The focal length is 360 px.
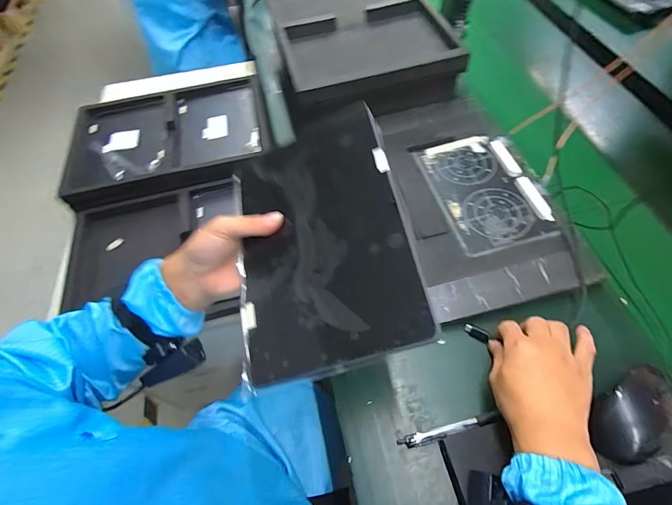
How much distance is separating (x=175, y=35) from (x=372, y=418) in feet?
3.876

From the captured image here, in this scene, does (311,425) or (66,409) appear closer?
(66,409)

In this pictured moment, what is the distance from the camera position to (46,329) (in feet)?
1.247

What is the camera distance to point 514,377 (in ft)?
1.143

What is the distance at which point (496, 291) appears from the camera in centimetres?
45.4

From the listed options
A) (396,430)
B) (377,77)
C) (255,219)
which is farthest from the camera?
(377,77)

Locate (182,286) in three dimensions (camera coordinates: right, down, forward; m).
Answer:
(-0.163, 0.037, 0.382)

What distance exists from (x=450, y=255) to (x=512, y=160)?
20.1 centimetres

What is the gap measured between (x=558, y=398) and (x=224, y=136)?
738 mm

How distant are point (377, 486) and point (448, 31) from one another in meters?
0.723

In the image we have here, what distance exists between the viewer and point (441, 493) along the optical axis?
373 millimetres

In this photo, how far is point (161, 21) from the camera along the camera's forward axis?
3.383 feet

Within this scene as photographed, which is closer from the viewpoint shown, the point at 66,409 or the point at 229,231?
the point at 66,409

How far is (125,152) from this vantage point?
756 millimetres

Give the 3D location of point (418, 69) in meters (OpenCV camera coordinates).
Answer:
(0.135, -0.297, 0.584)

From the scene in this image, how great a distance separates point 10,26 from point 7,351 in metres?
2.445

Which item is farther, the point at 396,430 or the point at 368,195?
the point at 396,430

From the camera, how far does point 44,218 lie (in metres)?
1.507

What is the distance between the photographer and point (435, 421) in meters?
0.408

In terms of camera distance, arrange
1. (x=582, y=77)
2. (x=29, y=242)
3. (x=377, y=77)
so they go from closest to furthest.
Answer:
(x=377, y=77), (x=582, y=77), (x=29, y=242)

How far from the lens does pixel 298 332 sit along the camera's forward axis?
12.19 inches

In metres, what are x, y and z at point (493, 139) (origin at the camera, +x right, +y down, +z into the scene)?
(0.253, -0.181, 0.576)

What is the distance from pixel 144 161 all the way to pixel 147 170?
0.060 m
